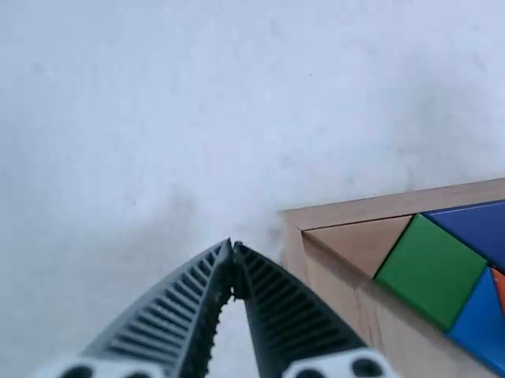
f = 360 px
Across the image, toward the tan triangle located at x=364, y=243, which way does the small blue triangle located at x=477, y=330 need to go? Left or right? Left
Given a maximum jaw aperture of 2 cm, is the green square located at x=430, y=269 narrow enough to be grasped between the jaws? Nope
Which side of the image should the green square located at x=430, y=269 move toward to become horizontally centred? Left
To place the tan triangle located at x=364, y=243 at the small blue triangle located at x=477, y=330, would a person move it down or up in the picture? Down
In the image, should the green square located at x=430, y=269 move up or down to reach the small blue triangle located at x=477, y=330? Down
